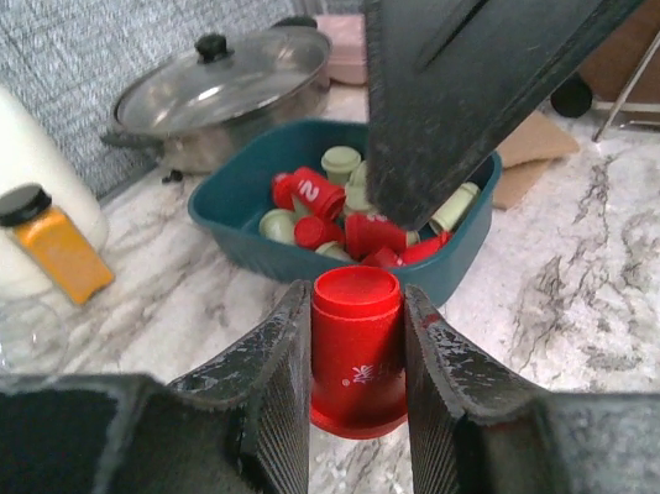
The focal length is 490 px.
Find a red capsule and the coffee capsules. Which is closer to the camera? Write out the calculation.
Red capsule: pixel (359, 346), depth ~ 12.8 cm
Coffee capsules: pixel (319, 195), depth ~ 38.7 cm
Depths: 12.8 < 38.7
Answer: red capsule
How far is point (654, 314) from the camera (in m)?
0.312
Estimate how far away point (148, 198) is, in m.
0.553
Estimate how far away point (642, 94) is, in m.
0.433
